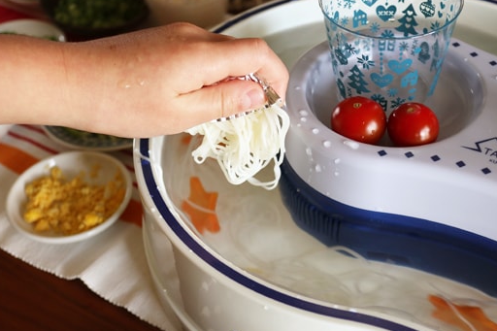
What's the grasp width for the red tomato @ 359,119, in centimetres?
approximately 3.4 centimetres
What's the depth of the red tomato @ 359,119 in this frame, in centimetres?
approximately 65.2 centimetres
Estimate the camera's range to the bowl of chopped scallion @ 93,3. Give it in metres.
approximately 0.886 metres
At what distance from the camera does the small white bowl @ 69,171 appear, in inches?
approximately 30.5 inches
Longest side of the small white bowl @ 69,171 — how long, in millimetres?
approximately 93 millimetres
